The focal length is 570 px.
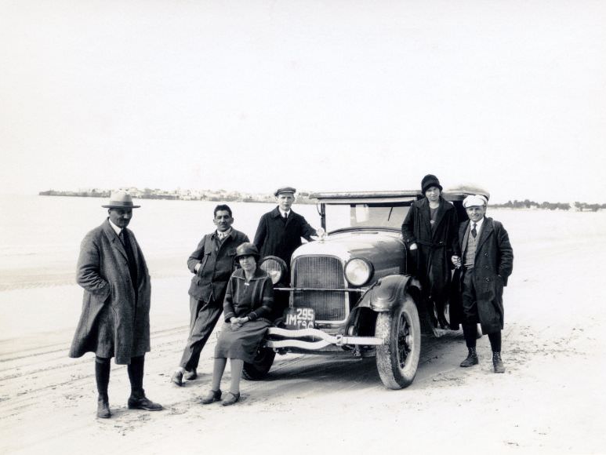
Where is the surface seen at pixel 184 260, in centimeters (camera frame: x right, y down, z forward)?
(-352, 99, 1703)

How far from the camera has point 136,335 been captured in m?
4.99

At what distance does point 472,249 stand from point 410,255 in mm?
771

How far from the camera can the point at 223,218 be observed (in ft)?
20.1

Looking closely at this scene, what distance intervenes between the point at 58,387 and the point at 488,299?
4511mm

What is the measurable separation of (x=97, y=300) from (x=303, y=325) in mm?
2075

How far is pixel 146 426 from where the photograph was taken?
460 centimetres

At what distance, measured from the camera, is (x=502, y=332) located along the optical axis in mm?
8475

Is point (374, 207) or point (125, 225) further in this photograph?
point (374, 207)

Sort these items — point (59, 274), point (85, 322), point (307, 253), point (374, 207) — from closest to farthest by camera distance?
point (85, 322)
point (307, 253)
point (374, 207)
point (59, 274)

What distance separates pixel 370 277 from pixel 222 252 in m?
1.60

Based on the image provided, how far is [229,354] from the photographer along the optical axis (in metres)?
5.35

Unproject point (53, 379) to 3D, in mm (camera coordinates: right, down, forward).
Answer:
(-2601, 1583, 5976)

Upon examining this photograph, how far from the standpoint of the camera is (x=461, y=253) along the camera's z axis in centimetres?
652

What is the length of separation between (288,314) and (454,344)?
3031mm

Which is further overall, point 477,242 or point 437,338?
point 437,338

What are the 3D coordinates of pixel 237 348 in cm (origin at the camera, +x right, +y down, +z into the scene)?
(-61, 113, 535)

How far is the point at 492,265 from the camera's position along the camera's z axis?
6225 mm

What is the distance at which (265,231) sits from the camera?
6.92 m

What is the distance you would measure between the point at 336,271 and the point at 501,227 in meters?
1.91

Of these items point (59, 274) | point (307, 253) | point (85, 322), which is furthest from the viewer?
point (59, 274)

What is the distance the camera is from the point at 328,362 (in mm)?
6931

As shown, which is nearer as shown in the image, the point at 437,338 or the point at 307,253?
the point at 307,253
